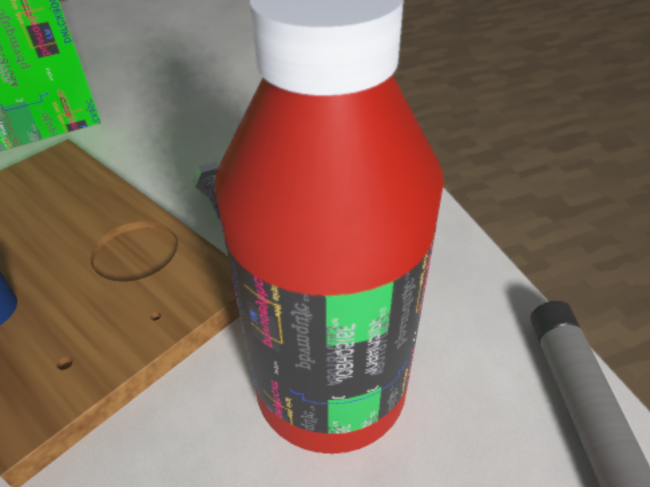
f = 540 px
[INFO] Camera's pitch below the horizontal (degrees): 44
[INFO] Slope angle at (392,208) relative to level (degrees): 61
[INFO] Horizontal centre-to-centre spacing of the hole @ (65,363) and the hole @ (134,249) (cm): 6
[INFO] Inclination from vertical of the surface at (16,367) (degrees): 90
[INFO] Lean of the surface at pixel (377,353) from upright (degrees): 0
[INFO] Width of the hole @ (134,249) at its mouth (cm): 4
